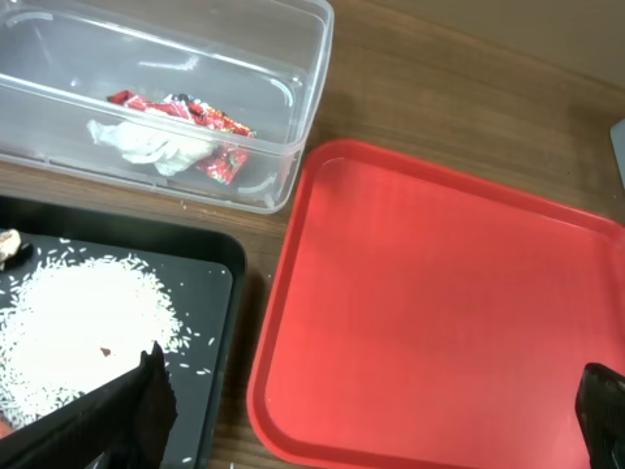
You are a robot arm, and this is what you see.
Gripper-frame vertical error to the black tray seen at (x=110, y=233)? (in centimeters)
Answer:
down: 6.9 cm
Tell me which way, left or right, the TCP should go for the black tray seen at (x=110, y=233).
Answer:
left
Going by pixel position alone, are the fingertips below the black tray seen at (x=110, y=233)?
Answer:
yes
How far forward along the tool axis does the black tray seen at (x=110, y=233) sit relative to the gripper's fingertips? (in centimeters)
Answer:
22.2 cm
